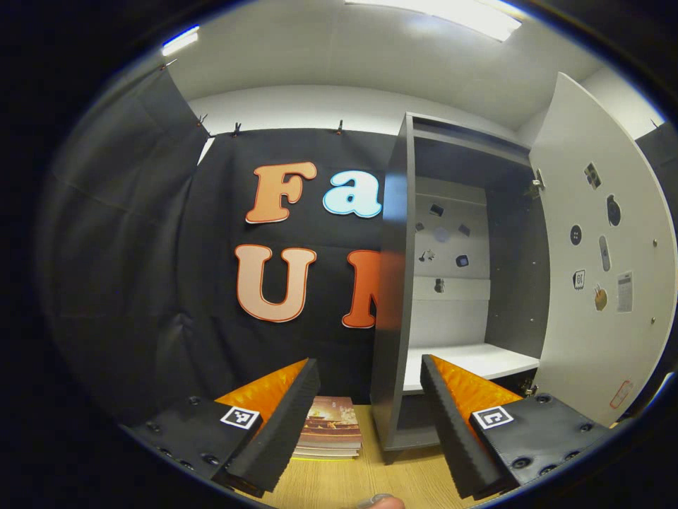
How far off is pixel <410, 208> from whoever took this picture?
(A) 127 cm
(B) 55 cm
(C) 37 cm
(D) 84 cm
C
Estimate the camera's range to pixel <318, 254>.
(A) 77 cm
(B) 352 cm
(C) 164 cm
(D) 754 cm
A
Find the distance between pixel <477, 209> and the camera.
(A) 119 cm
(B) 419 cm
(C) 224 cm
(D) 64 cm
D
I wonder if pixel <197, 211> is further away from the camera than pixel <488, 247>.
(A) No
(B) Yes
B
